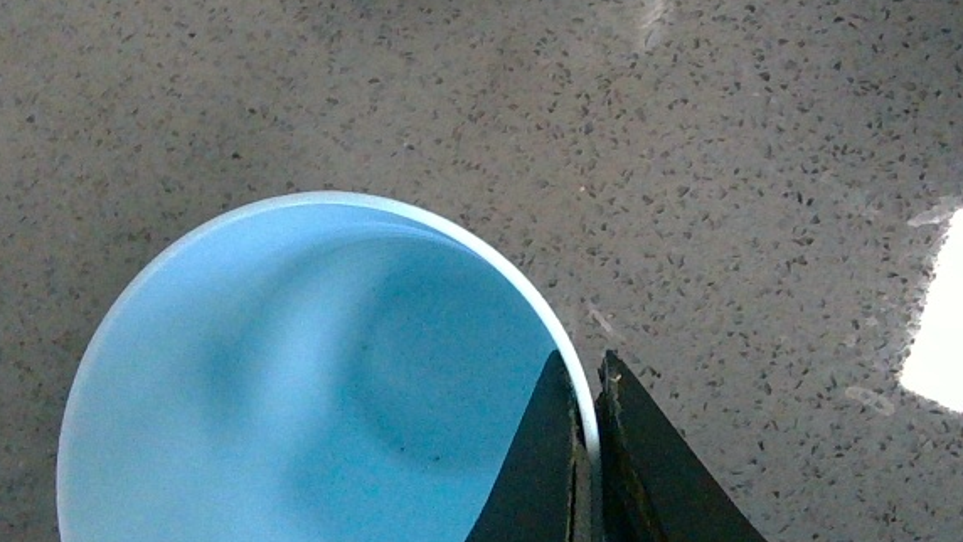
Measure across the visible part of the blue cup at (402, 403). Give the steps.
Real size ≈ 7.2 cm
Edge pixels: (66, 403), (591, 403)
Size in pixels = 591 − 66 = 525 px
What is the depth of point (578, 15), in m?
0.198
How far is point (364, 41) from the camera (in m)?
0.204
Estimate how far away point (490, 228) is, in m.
0.194
